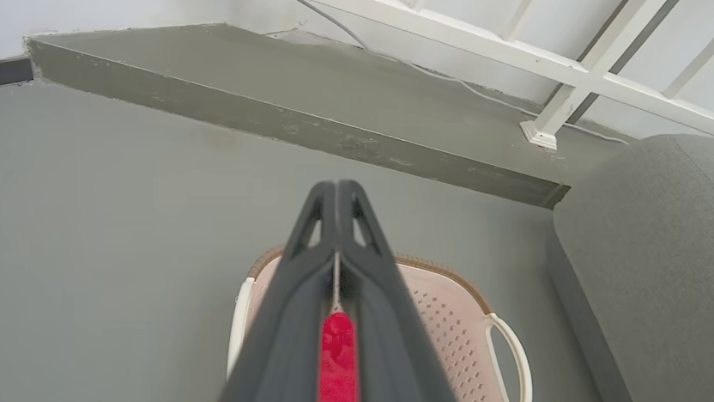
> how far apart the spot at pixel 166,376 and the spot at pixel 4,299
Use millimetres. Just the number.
198
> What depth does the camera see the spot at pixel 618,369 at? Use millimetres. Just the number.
552
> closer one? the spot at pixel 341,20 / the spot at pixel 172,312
spot at pixel 172,312
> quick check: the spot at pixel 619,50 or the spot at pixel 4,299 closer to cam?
spot at pixel 4,299
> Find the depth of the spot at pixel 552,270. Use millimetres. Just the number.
712
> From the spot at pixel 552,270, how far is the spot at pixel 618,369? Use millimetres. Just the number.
187
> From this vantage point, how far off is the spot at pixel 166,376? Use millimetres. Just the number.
448
